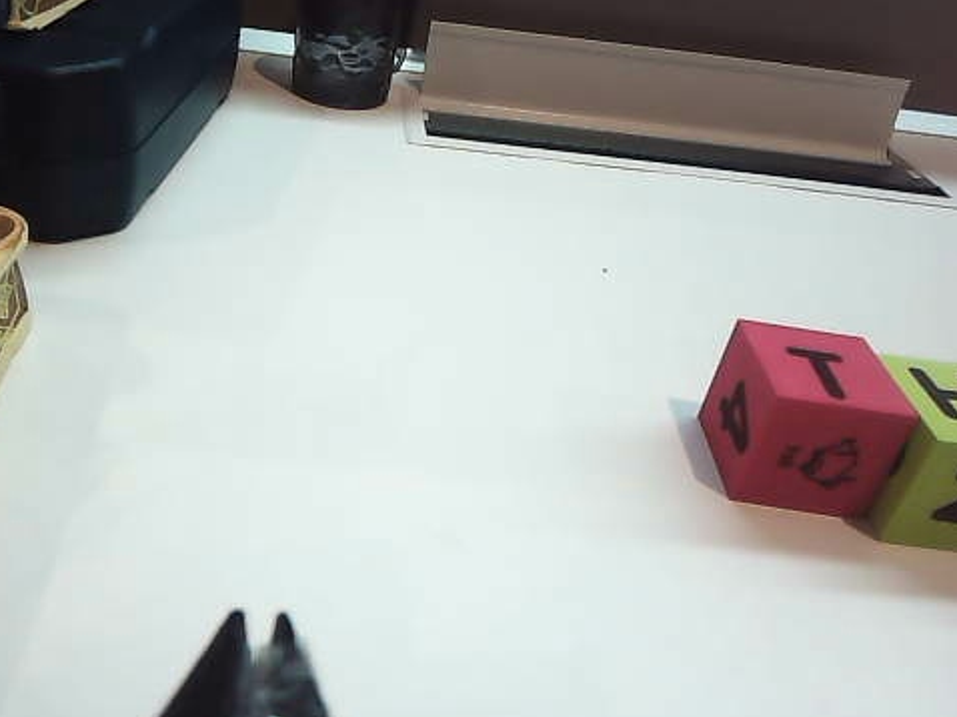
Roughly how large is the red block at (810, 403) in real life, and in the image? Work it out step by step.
Physical span ≈ 6.8 cm
Edges: (794, 507), (822, 332)
Apparent span = √((822 - 794)² + (507 - 332)²) = 177 px
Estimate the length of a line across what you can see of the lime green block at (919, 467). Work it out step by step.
Physical span ≈ 6.8 cm
Edges: (919, 359), (919, 545)
Apparent span = 545 - 359 = 186 px
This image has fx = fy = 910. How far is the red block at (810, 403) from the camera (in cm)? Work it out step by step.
Distance = focal length · physical span / apparent span = 910 · 6.8 / 177 = 35.0 cm
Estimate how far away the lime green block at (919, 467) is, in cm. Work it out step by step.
Distance = focal length · physical span / apparent span = 910 · 6.8 / 186 = 33.3 cm
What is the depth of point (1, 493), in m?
0.304
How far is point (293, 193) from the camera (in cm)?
52.9
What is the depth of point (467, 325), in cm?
42.7
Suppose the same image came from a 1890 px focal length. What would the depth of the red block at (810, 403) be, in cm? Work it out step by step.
Distance = focal length · physical span / apparent span = 1890 · 6.8 / 177 = 72.6 cm
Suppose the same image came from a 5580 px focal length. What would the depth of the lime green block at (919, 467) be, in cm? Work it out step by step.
Distance = focal length · physical span / apparent span = 5580 · 6.8 / 186 = 204.0 cm
